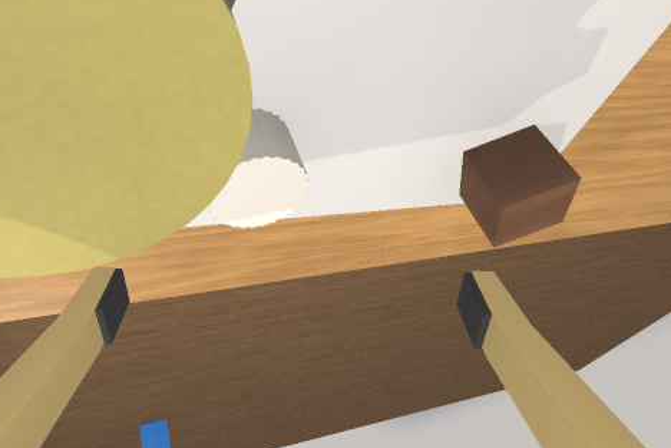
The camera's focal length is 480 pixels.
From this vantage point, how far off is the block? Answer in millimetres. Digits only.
177
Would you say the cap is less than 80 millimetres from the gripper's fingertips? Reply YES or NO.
YES
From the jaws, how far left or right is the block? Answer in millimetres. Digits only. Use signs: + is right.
82
